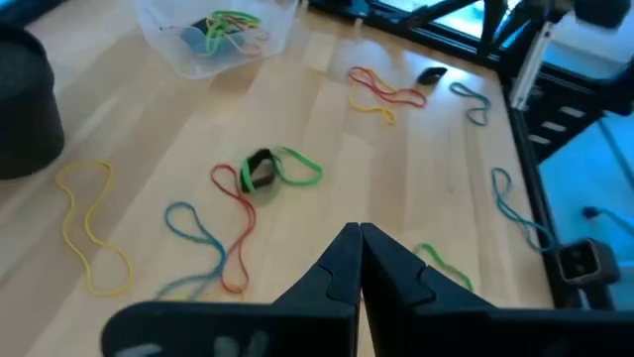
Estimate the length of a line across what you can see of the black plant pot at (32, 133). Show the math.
Physical size ≈ 12.1 cm
Edge pixels: (32, 36), (32, 173)
Apparent size = 173 - 36 = 137 px
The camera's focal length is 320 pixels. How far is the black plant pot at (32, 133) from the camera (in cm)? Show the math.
Distance = focal length * physical size / apparent size = 320 * 12.1 / 137 = 28.3 cm
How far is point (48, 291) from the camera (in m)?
0.25
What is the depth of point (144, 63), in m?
0.42
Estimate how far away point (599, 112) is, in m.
0.65
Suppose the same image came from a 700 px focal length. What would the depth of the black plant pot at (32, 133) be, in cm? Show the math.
Distance = focal length * physical size / apparent size = 700 * 12.1 / 137 = 61.8 cm
